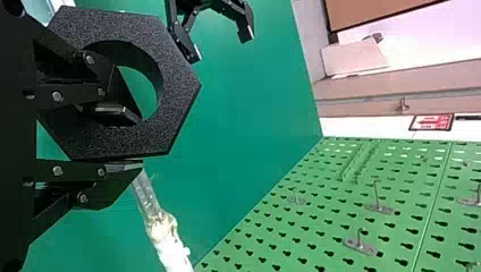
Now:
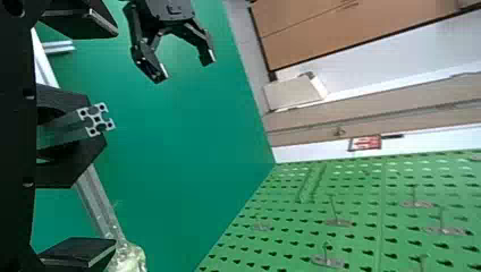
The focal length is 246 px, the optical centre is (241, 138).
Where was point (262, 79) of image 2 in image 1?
[321, 41]
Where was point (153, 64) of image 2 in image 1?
[187, 45]
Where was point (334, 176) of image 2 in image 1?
[384, 157]
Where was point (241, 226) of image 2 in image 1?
[278, 196]
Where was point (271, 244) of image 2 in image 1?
[305, 218]
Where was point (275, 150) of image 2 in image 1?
[324, 121]
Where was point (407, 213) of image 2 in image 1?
[464, 211]
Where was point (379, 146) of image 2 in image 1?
[448, 128]
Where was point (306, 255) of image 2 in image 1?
[339, 236]
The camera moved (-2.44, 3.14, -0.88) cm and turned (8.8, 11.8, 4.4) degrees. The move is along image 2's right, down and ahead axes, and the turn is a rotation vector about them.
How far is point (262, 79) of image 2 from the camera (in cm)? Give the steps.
Same point in image 1: (321, 41)
Lens distortion: small
Corrected for the turn = (321, 41) rotated by (-8.8, -11.8, -4.4) degrees = (260, 82)
Disparity in y = 82 - 79 = 3 px, too small to triangulate
Depth by eye ~ 305.7 cm
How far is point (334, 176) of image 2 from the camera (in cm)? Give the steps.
Same point in image 1: (384, 157)
Lens distortion: small
Corrected for the turn = (384, 157) rotated by (-8.8, -11.8, -4.4) degrees = (327, 184)
Disparity in y = 184 - 176 = 8 px, too small to triangulate
Depth by eye ~ 98.2 cm
